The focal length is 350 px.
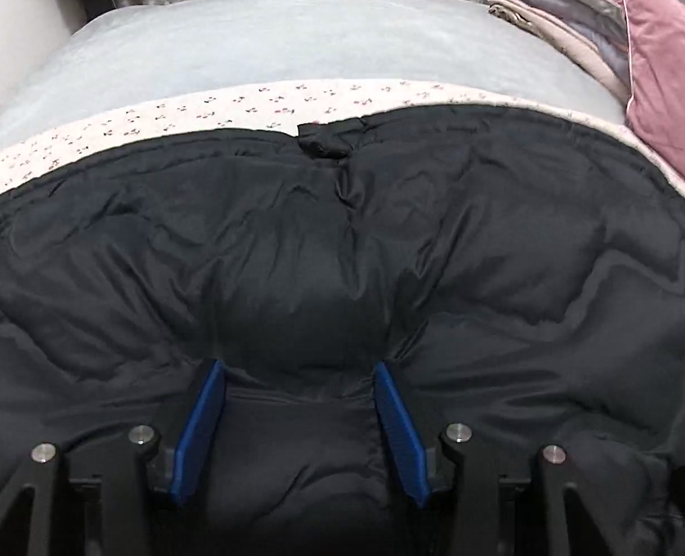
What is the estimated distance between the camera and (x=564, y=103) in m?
0.414

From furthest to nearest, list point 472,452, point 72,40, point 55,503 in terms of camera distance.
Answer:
point 72,40 → point 472,452 → point 55,503

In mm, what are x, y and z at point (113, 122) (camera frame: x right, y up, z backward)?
(-245, 177, -288)

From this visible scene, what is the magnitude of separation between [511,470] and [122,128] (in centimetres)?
39.8

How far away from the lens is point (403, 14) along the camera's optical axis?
23.68 inches

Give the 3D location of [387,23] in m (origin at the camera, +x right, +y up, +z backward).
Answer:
(0.106, 0.497, -0.536)

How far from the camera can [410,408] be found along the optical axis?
0.087 metres

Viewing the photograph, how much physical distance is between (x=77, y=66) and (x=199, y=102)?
0.527 meters

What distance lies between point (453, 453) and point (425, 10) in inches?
37.43

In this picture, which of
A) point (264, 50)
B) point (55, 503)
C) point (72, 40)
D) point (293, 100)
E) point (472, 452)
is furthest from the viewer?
point (72, 40)

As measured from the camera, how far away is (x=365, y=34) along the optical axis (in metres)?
0.477

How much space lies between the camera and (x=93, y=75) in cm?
42.0

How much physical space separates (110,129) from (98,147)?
0.114 ft

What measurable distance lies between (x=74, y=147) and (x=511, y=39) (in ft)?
2.902

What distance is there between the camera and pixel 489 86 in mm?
386

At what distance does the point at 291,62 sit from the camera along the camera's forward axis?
386 mm

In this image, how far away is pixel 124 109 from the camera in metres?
0.307

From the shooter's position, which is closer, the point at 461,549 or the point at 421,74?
the point at 461,549

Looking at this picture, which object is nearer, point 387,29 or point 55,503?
point 55,503

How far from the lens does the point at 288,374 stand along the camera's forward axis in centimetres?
11.8

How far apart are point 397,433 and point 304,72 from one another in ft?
1.343

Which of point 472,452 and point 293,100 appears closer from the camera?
point 472,452

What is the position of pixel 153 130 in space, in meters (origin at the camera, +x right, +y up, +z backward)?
(-0.176, 0.145, -0.271)
